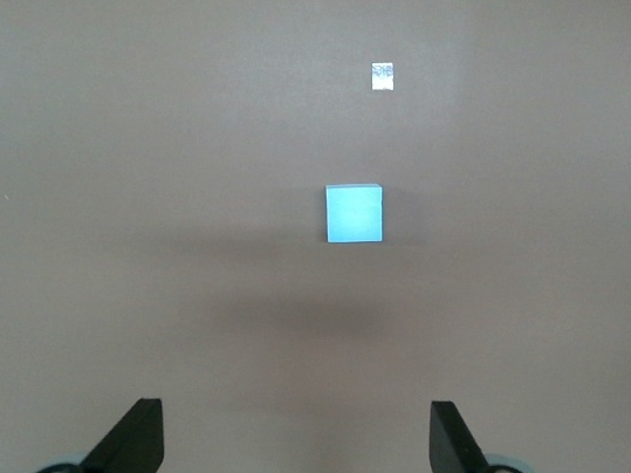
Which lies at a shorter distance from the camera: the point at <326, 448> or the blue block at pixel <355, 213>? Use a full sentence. Depth-wise, of the point at <326, 448> and the blue block at pixel <355, 213>, the nearer is the blue block at pixel <355, 213>.
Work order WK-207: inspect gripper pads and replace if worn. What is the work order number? The work order number is WK-207.
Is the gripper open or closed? Open
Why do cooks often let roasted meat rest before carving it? Resting helps the meat keep more of its juices when it is cut.
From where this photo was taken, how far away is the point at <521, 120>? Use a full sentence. The depth of the point at <521, 120> is 20.9 in.
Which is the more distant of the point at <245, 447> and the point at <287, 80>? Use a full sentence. From the camera's viewpoint, the farther of the point at <245, 447> and the point at <287, 80> is the point at <245, 447>.
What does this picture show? A light blue block and a small pale square sit on a plain grey-brown surface, with two black gripper fingers at the bottom edge.
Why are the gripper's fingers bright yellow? They aren't yellow; they're black.
